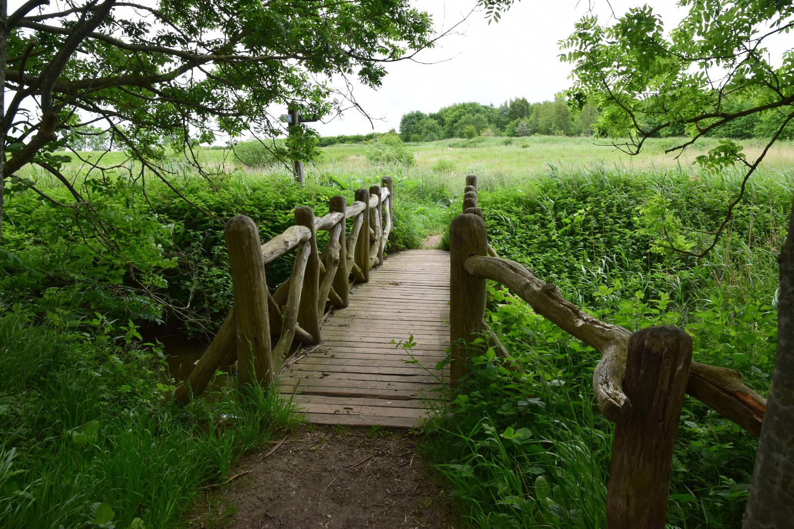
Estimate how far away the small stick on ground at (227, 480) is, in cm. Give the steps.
Edge pixels: (205, 488), (251, 470)
True span ≈ 25.2 cm
Span in the image = √((251 - 205)² + (488 - 470)²) = 49 px
Focal length ≈ 480 px
Distance from the camera = focal length · true span / span in the image = 480 · 25.2 / 49 = 246.9 cm
